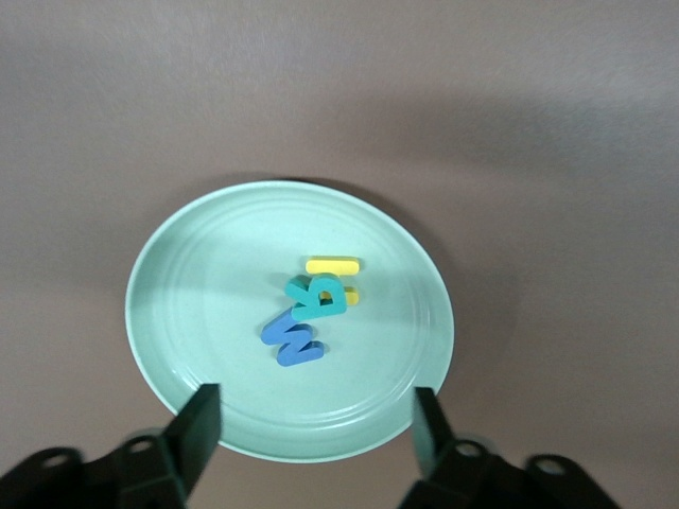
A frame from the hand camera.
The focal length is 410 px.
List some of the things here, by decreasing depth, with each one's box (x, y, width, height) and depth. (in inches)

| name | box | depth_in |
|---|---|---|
| blue letter | [261, 309, 63, 58] | 10.7 |
| mint green plate | [125, 181, 329, 281] | 10.3 |

